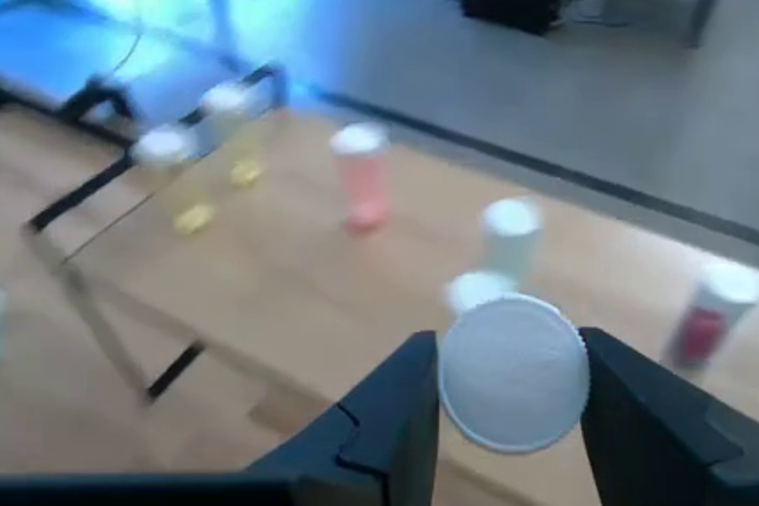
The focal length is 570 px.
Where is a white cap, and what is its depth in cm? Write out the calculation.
Position in the image: (512, 345)
Edges: (513, 294), (513, 452)
Apparent span = 452 − 294 = 158 px
Real span ≈ 2.6 cm
Distance from the camera = focal length × real span ÷ apparent span = 570 × 2.6 ÷ 158 = 9.4 cm
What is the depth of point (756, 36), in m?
2.87
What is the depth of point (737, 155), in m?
2.15
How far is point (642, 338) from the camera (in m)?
0.31
